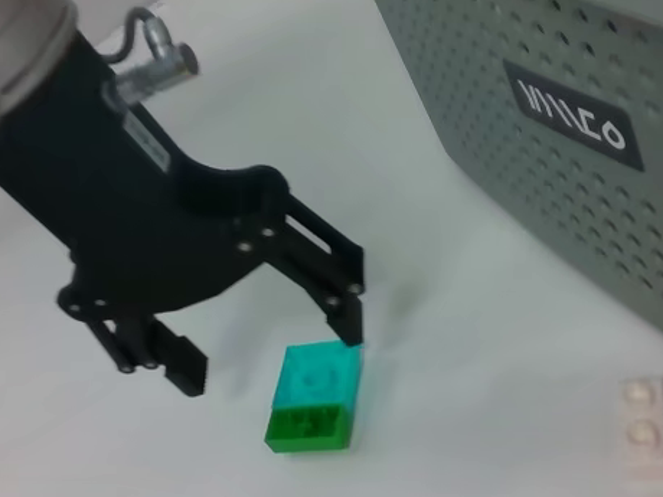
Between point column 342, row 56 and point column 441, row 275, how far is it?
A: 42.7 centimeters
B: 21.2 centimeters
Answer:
B
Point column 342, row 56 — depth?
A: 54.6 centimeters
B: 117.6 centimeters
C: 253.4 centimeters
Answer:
A
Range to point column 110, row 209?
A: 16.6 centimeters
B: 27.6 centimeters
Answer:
B
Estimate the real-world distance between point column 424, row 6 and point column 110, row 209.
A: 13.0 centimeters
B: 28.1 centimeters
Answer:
A
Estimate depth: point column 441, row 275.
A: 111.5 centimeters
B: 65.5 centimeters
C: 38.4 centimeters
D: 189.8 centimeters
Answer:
C
